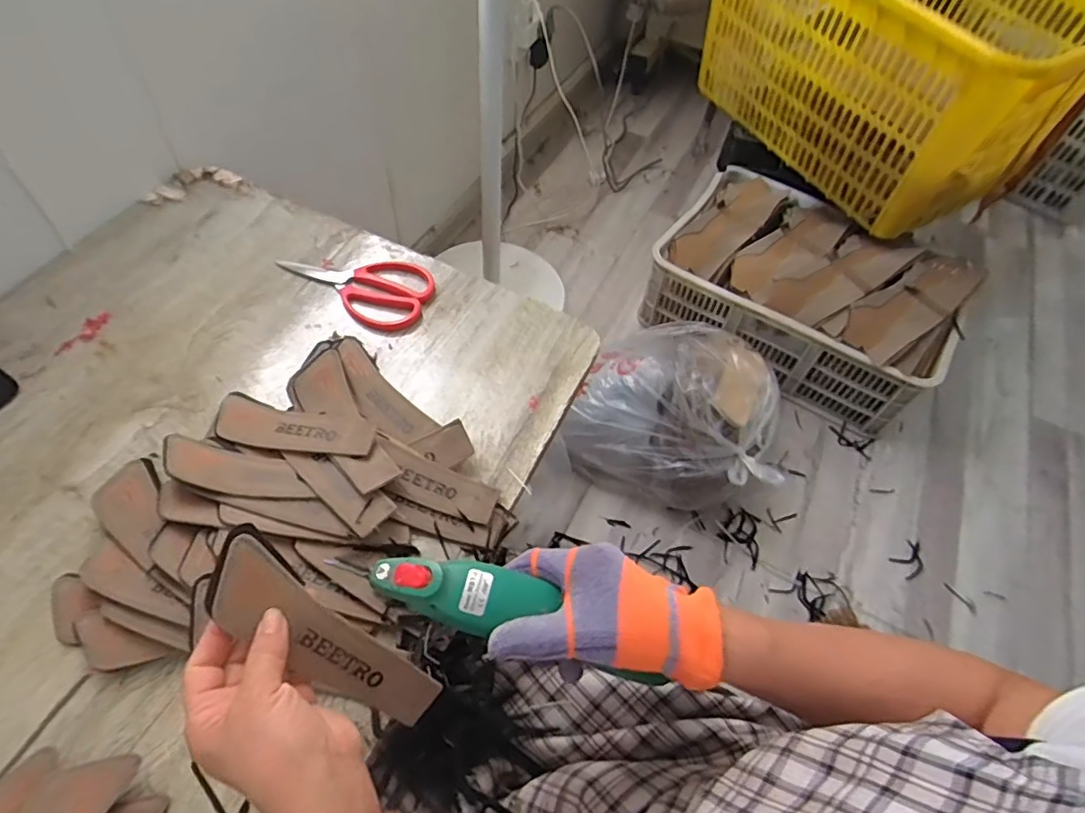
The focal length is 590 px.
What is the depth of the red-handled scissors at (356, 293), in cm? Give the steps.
Edges: (283, 269), (427, 269)
Physical size across the view ≈ 16.6 cm
Apparent size = 427 − 283 = 144 px
Depth = focal length × physical size ÷ apparent size = 590 × 16.6 ÷ 144 = 68.0 cm
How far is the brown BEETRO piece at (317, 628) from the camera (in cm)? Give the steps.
Edges: (217, 560), (415, 724)
Physical size across the view ≈ 16.5 cm
Apparent size = √((415 − 217)² + (724 − 560)²) = 257 px
Depth = focal length × physical size ÷ apparent size = 590 × 16.5 ÷ 257 = 37.9 cm
